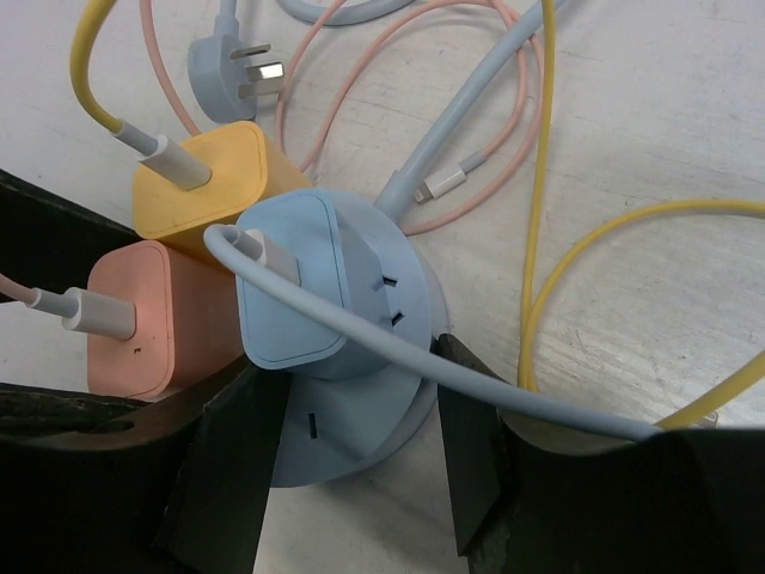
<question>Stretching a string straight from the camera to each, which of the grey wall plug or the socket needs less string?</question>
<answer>the socket</answer>
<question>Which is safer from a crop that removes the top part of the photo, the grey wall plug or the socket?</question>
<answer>the socket</answer>
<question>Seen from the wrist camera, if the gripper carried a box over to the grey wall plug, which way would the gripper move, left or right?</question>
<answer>left</answer>
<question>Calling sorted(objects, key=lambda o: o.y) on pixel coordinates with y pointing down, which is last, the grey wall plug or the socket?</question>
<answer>the socket</answer>
